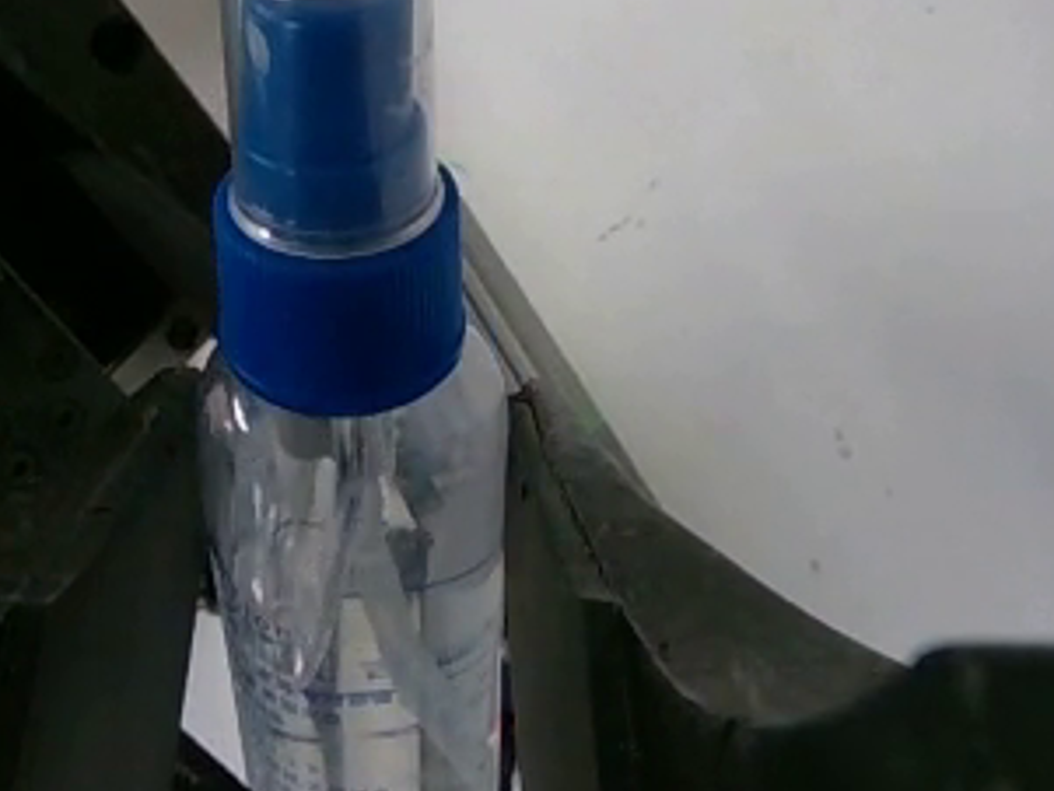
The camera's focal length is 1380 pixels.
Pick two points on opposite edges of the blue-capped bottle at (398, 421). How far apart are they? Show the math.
Actual size ≈ 2.9 cm
Edges: (204, 421), (505, 421)
Apparent size = 505 − 204 = 301 px
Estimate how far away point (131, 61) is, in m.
0.188
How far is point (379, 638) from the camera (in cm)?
13.6
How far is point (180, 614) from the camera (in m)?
0.124
